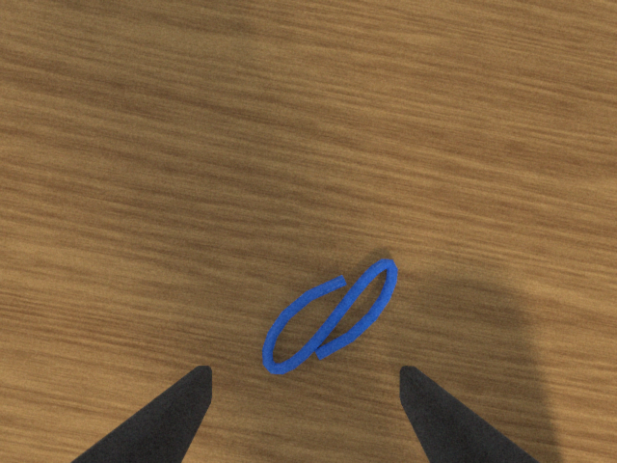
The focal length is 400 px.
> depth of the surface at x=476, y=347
about 25.1 cm
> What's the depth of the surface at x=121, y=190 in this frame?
about 24.9 cm
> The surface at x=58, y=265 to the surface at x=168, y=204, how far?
about 7.7 cm
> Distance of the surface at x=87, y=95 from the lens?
about 24.9 cm
